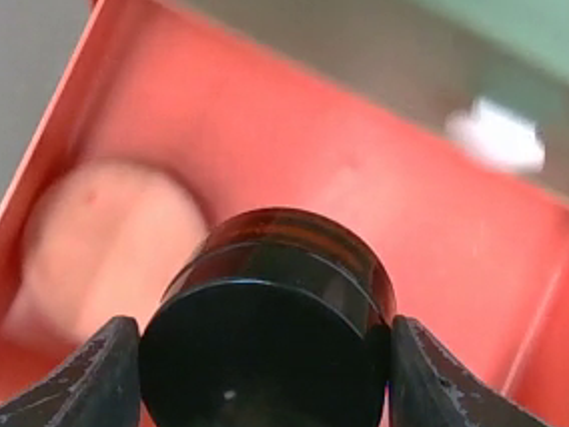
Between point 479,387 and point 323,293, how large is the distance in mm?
35

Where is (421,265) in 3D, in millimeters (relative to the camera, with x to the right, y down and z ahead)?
(48, 18, 275)

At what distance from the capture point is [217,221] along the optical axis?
260mm

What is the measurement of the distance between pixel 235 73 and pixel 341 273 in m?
0.132

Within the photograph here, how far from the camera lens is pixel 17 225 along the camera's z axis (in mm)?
224

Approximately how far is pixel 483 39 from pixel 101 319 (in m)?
0.156

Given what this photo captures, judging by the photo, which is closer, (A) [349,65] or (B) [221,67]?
(A) [349,65]

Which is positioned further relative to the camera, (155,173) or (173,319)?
(155,173)

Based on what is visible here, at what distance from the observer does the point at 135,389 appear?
126 millimetres

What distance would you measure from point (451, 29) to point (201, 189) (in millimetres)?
140

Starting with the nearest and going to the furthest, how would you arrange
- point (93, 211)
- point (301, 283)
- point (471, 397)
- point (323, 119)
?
point (471, 397), point (301, 283), point (93, 211), point (323, 119)

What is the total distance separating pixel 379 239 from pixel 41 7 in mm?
169

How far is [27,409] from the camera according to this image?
96mm

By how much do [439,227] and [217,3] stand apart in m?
0.136

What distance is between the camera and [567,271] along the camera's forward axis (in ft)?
0.918

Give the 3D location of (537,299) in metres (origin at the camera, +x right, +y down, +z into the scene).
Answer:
(0.092, 0.031, 0.283)

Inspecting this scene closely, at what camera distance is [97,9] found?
19.3cm

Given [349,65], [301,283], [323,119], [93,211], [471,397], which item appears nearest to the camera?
[471,397]

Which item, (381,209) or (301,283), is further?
(381,209)

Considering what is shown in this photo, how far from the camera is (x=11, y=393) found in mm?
207

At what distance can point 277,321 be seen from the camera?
132mm

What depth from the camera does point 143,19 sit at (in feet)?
0.818

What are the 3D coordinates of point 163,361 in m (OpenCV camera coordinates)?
(-0.021, 0.026, 0.138)
